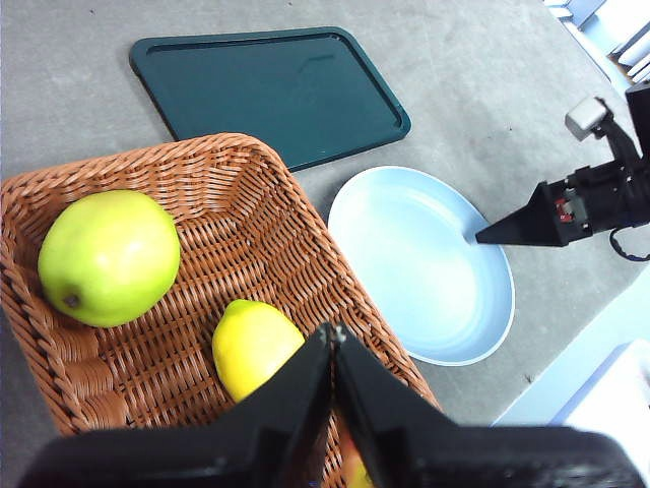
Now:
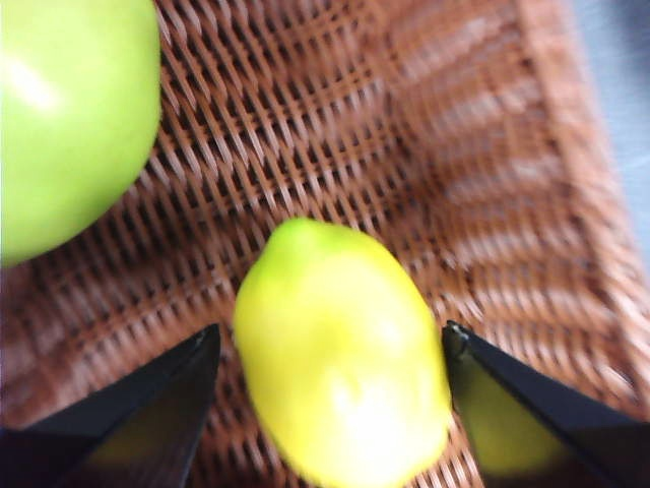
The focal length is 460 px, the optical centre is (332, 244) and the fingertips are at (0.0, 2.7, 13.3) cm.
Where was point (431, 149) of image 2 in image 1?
[287, 283]
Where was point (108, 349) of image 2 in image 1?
[139, 391]
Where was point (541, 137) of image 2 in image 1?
[325, 263]
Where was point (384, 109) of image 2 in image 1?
[264, 271]
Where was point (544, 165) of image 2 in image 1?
[329, 273]
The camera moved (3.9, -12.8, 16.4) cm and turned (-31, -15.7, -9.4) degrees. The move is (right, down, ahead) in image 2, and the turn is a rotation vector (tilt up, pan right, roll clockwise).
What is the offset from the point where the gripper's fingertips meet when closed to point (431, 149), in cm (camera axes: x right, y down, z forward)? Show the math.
In image 1: (287, 283)
Lens distortion: small
Corrected for the turn = (287, 283) rotated by (31, 15.7, 9.4) degrees = (435, 19)
Disparity in y = 19 - 149 = -130 px
Pixels from centre = 19 - 244 = -225 px
Depth = (focal length * move down - pixels from centre * move ahead) / disparity = (460 * (-12.8) - (-225) * 16.4) / (-130) = (-5888 - (-3690)) / (-130) = -2198 / (-130) = 16.9 cm
Right of the camera = (x - centre x) * depth / focal length = (431 - 332) * 16.9 / 460 = 3.6 cm
Down from the camera = (y - centre y) * depth / focal length = (149 - 244) * 16.9 / 460 = -3.5 cm
From the fingertips = (right, down, depth) - fingertips = (3.6, -3.5, 16.9) - (0.0, 2.7, 13.3) = (3.6, -6.2, 3.6) cm
Between the fingers? no
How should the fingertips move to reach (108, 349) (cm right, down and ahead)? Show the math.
In image 1: (139, 391)
Lens distortion: small
Corrected for the turn = (139, 391) rotated by (31, 15.7, 9.4) degrees = (278, 113)
Disparity in y = 113 - 349 = -236 px
Pixels from centre = 113 - 244 = -131 px
Depth = (focal length * move down - pixels from centre * move ahead) / disparity = (460 * (-12.8) - (-131) * 16.4) / (-236) = (-5888 - (-2148.4)) / (-236) = -3739.6 / (-236) = 15.8 cm
Right of the camera = (x - centre x) * depth / focal length = (108 - 332) * 15.8 / 460 = -7.7 cm
Down from the camera = (y - centre y) * depth / focal length = (349 - 244) * 15.8 / 460 = 3.6 cm
From the fingertips = (right, down, depth) - fingertips = (-7.7, 3.6, 15.8) - (0.0, 2.7, 13.3) = (-7.7, 0.9, 2.5) cm
Between the fingers? no
